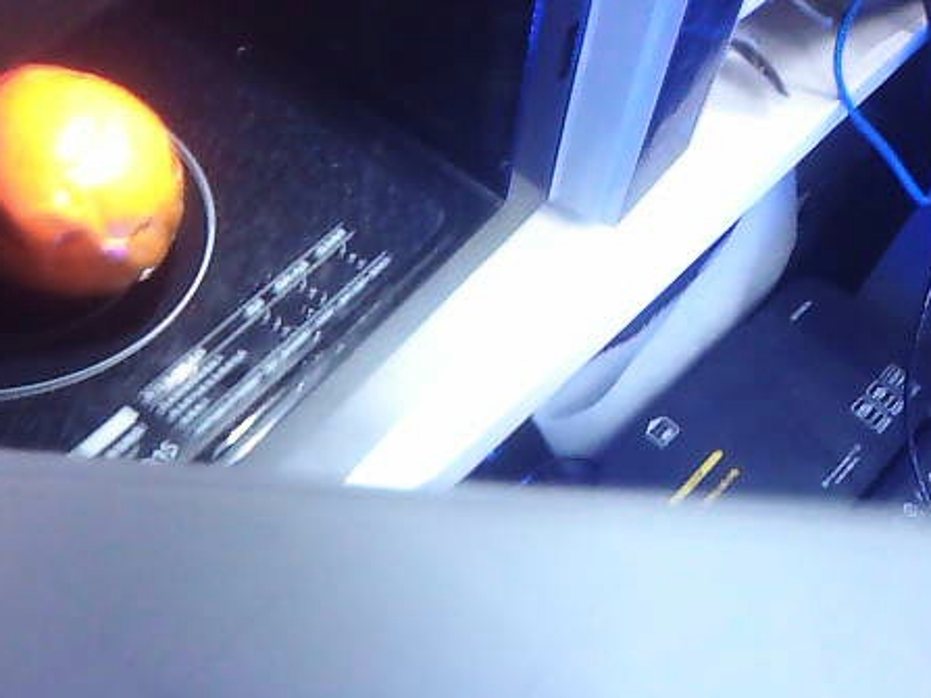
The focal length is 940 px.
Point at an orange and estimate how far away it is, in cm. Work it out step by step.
Pixel: (65, 165)
Edge pixels: (65, 69), (65, 294)
Apparent span = 294 - 69 = 225 px
Real span: about 7.5 cm
Distance from the camera = focal length * real span / apparent span = 940 * 7.5 / 225 = 31.3 cm
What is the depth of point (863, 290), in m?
0.84
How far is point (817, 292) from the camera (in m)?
0.83
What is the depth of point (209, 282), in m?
0.38
